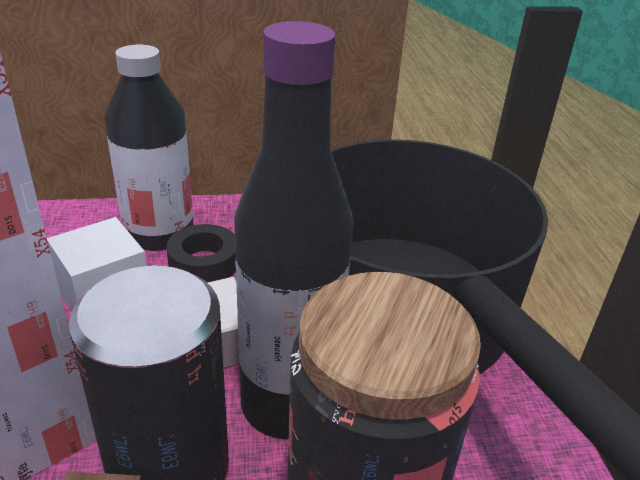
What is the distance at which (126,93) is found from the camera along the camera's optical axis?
454 mm

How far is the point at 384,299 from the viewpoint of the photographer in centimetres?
26.5

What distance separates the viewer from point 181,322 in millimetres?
278

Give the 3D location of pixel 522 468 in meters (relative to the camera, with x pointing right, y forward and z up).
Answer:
(0.117, 0.368, -0.132)

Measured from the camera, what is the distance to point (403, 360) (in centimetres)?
23.7

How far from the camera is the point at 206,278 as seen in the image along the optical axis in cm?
48.3

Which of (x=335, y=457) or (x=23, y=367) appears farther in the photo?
(x=23, y=367)

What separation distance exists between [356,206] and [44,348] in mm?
273

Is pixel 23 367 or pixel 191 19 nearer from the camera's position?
pixel 23 367

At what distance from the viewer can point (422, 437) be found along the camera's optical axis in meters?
0.234

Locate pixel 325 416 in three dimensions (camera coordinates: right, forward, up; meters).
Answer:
(0.002, 0.239, -0.066)

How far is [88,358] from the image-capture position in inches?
10.47

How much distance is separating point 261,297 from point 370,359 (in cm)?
9.5

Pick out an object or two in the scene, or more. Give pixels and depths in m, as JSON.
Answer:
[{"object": "jar", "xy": [381, 381], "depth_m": 0.228}]

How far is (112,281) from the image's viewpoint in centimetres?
29.8

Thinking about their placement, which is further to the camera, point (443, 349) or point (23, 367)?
point (23, 367)

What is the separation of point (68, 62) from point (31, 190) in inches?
21.59

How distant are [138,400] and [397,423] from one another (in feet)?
0.373
